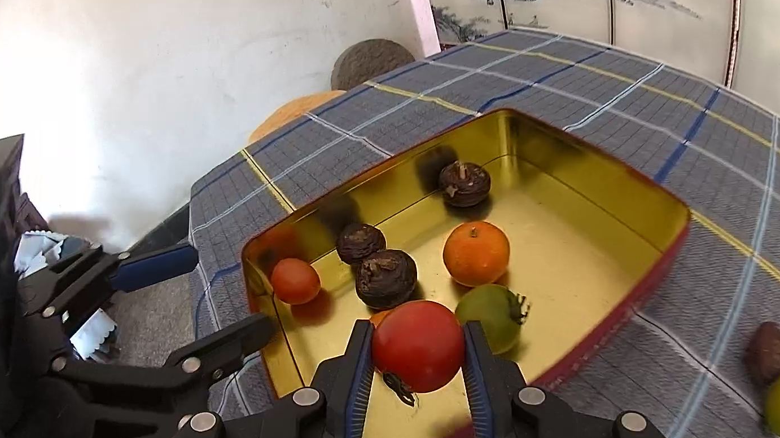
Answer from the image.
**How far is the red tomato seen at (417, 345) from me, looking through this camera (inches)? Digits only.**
4.0

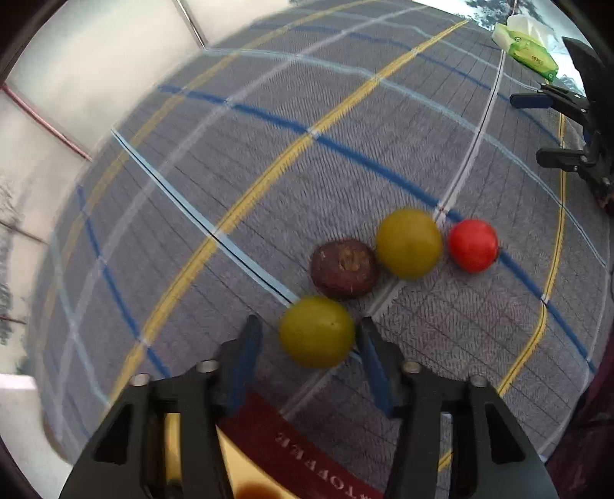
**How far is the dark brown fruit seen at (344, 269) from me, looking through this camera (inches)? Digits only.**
4.4

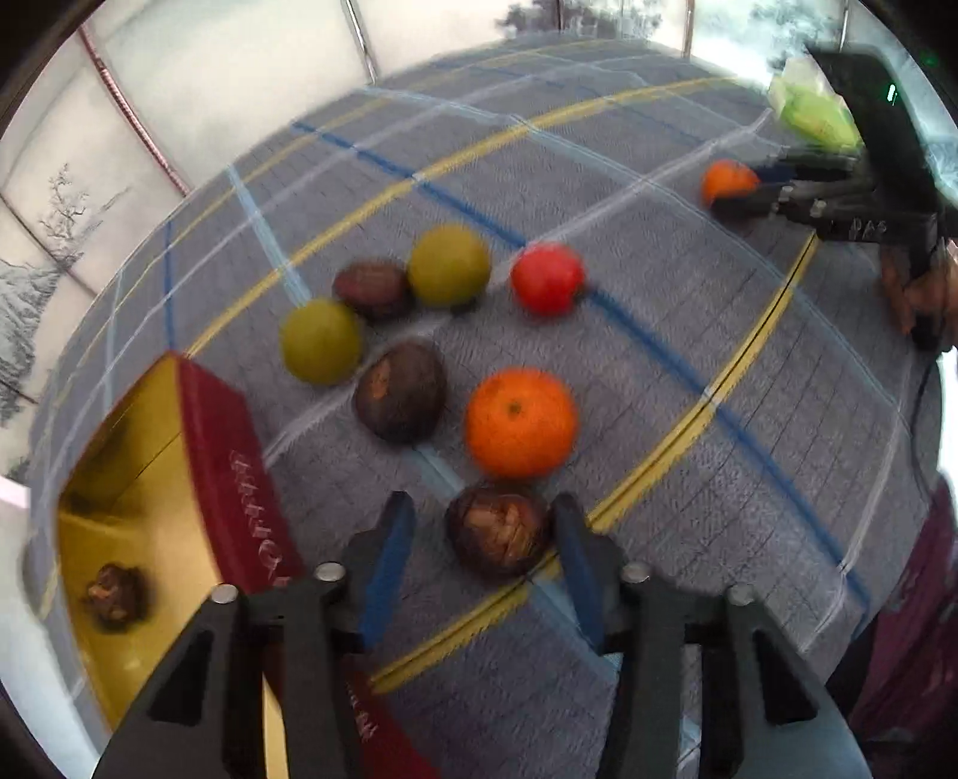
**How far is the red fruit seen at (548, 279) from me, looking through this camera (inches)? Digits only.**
5.5

